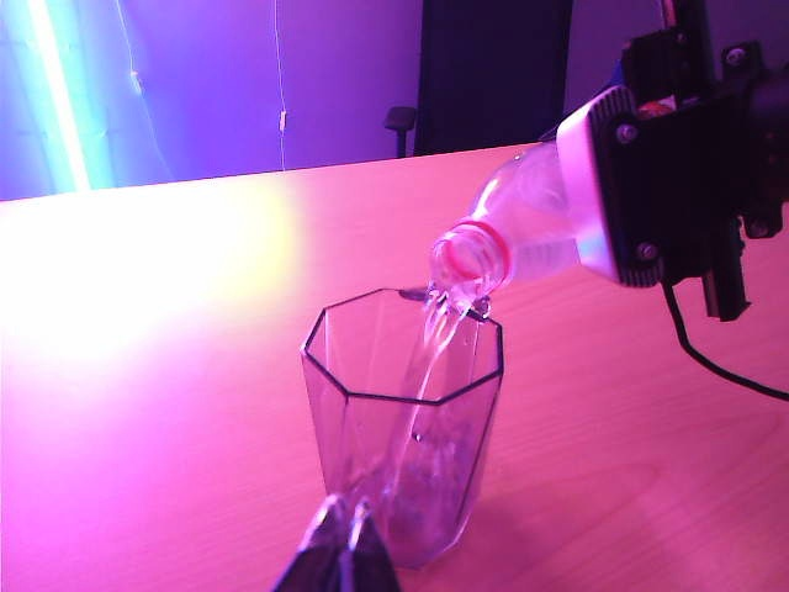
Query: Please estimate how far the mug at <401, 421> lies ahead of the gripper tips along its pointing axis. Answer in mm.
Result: 87 millimetres
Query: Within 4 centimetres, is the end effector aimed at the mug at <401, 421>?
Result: no
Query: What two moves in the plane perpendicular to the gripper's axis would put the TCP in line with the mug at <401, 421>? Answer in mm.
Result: 7 millimetres to the right, 54 millimetres down
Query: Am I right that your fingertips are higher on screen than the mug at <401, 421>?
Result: no
